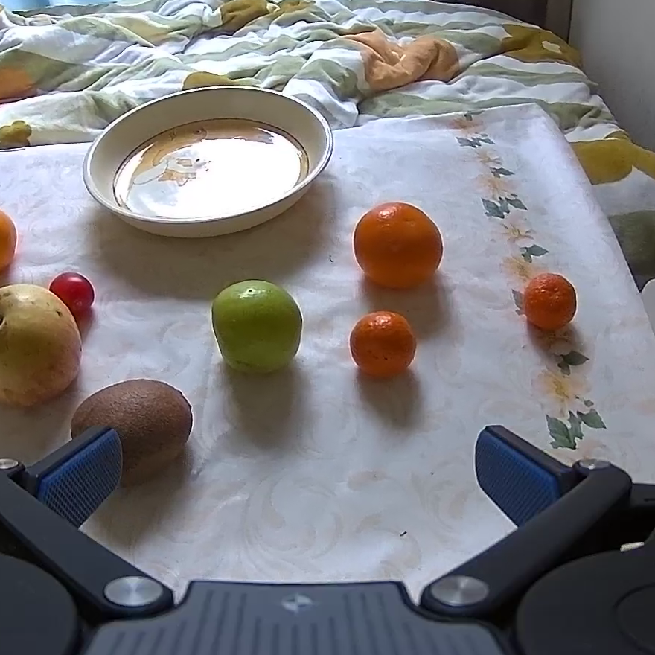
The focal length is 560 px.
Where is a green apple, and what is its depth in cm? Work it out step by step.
Pixel: (257, 326)
Opposite edges: (256, 280), (256, 373)
Span in the image = 373 − 280 = 93 px
Physical span ≈ 5.0 cm
Distance from the camera = focal length × physical span ÷ span in the image = 560 × 5.0 ÷ 93 = 30.1 cm
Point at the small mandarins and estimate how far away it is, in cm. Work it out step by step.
Pixel: (382, 344)
Opposite edges: (382, 310), (382, 379)
Span in the image = 379 − 310 = 69 px
Physical span ≈ 3.9 cm
Distance from the camera = focal length × physical span ÷ span in the image = 560 × 3.9 ÷ 69 = 31.7 cm
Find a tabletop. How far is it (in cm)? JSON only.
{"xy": [302, 482], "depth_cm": 27.2}
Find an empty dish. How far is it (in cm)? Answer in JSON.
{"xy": [321, 158], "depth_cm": 41.7}
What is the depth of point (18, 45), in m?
0.897
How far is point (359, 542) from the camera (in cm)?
24.9
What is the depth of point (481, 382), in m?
0.310
